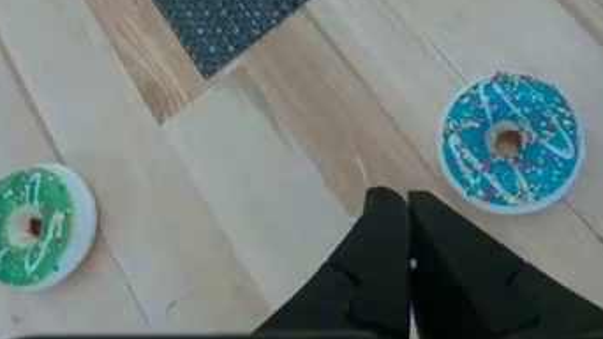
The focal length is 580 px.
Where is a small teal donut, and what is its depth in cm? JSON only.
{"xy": [512, 135], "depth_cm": 19.9}
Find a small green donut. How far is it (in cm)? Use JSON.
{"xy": [37, 218], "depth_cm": 22.4}
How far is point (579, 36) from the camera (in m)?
0.21
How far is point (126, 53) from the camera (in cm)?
25.1
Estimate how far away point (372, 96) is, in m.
0.22
